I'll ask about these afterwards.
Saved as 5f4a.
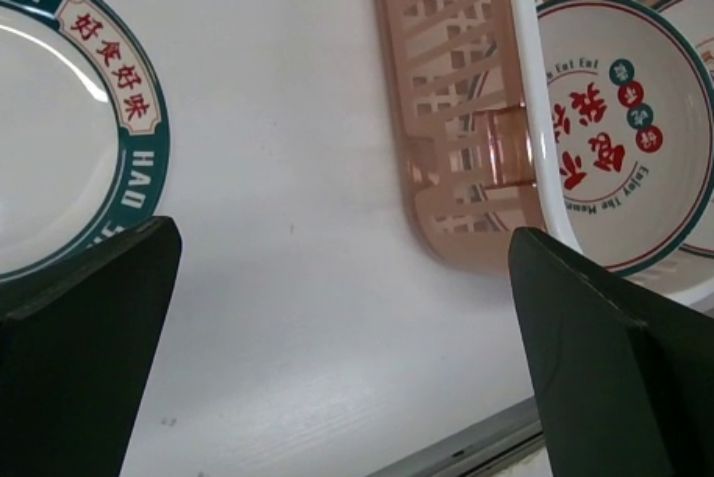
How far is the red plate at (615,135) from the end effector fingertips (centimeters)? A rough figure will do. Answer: 33
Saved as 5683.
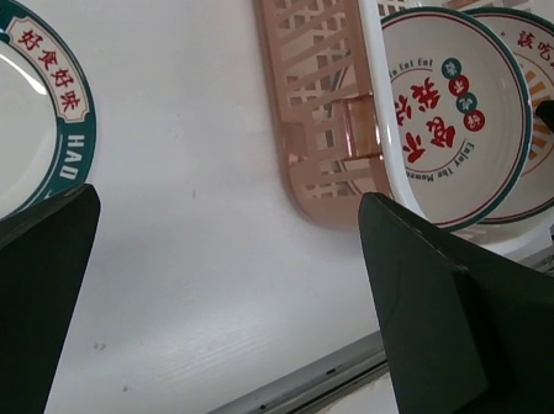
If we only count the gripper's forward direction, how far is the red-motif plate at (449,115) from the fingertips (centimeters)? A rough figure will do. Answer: 20
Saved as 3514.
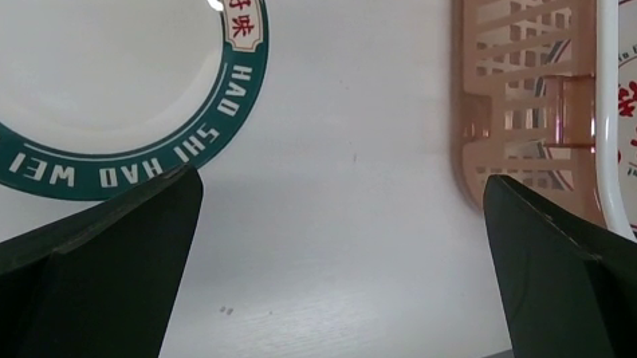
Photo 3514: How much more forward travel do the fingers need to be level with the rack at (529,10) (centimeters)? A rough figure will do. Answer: 22
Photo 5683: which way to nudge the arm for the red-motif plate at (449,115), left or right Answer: right
